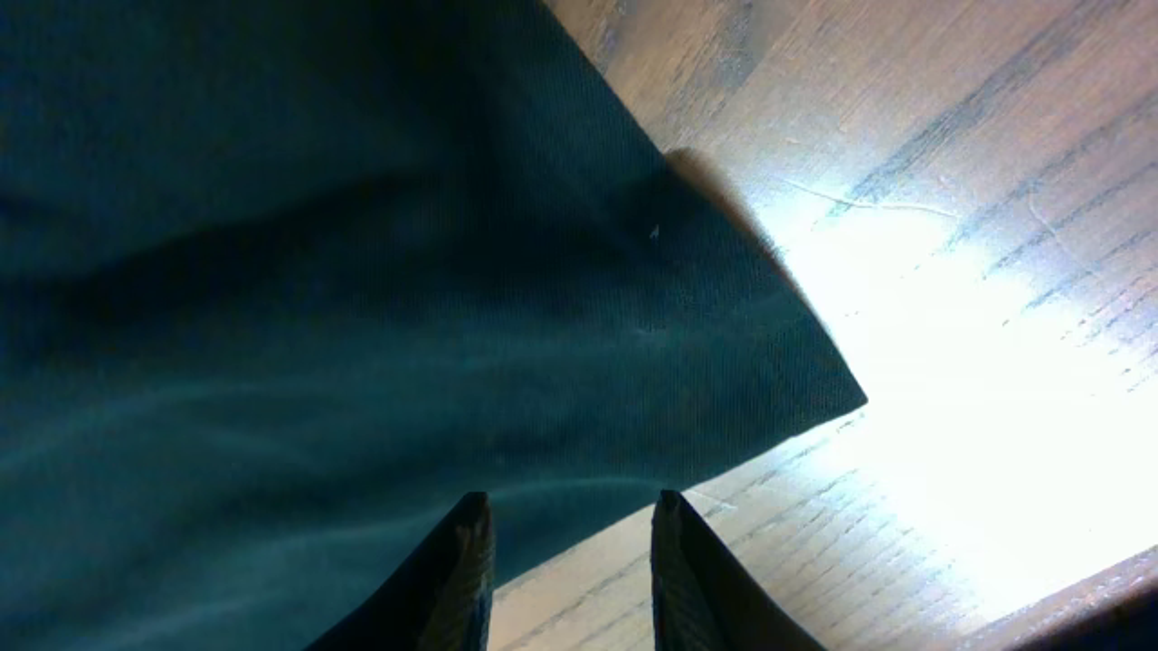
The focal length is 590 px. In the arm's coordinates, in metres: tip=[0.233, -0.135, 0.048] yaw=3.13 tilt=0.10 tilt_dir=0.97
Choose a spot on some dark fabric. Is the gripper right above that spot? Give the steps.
Dark fabric: pixel (384, 297)
Where the gripper would land: (587, 350)
Error right in the image ≈ -0.049 m
Error up in the image ≈ 0.013 m
Image right, in the arm's axes = (cos(yaw), sin(yaw)) = (cos(3.13), sin(3.13)) = (-1.000, 0.012)
Image up, in the arm's axes = (-sin(yaw), cos(yaw)) = (-0.012, -1.000)
Move = error right * image right + error up * image up = -0.049 * (-1.000, 0.012) + 0.013 * (-0.012, -1.000) = (0.049, -0.014) m
Goal = tip + move = (0.233, -0.135) + (0.049, -0.014) = (0.282, -0.149) m
Length of the move = sqrt(0.049^2 + (-0.014)^2) = 0.051 m
Lined up (within 0.02 m)? 0.051 >= 0.02, so no
